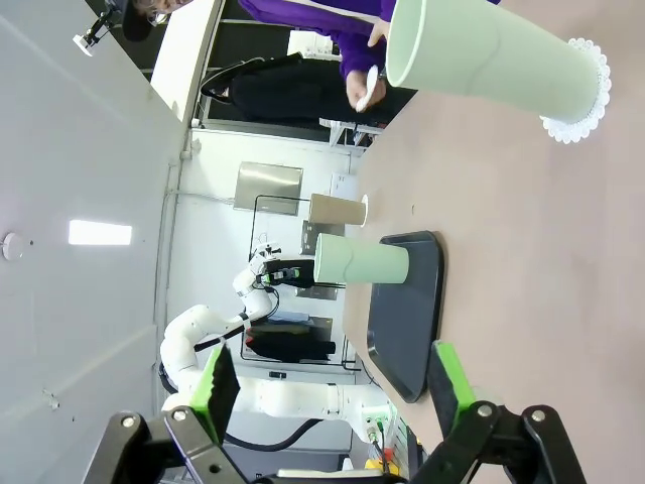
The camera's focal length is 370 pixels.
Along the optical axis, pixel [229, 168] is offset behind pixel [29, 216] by 2.63 m.
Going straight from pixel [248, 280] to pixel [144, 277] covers 2.98 m.
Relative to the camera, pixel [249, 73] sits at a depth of 2.28 m.
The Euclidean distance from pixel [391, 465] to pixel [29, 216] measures 2.29 m.
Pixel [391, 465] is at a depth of 0.89 m.
